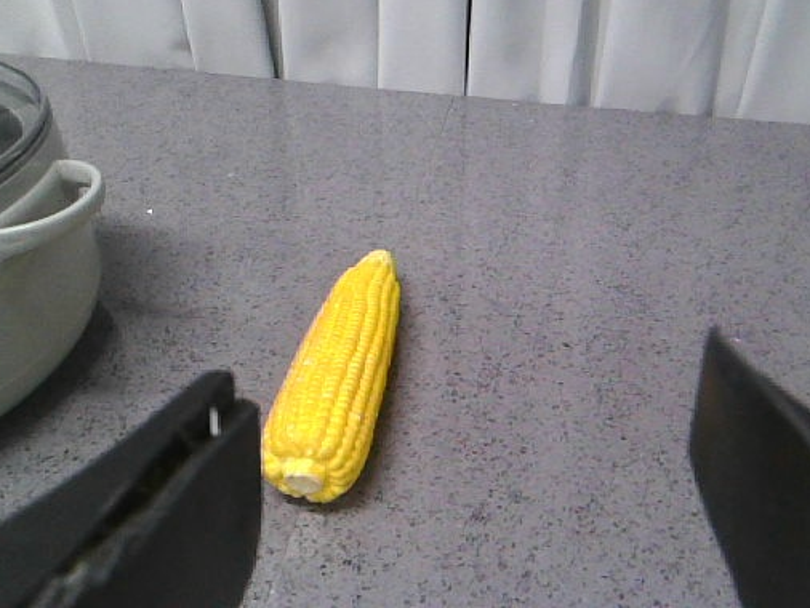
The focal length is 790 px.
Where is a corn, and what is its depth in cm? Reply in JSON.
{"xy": [320, 424], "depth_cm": 36.5}
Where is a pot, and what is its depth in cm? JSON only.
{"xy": [24, 264], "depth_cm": 38.4}
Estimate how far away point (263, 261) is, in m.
0.547
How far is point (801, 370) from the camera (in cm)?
47.1
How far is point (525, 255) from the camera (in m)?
0.562
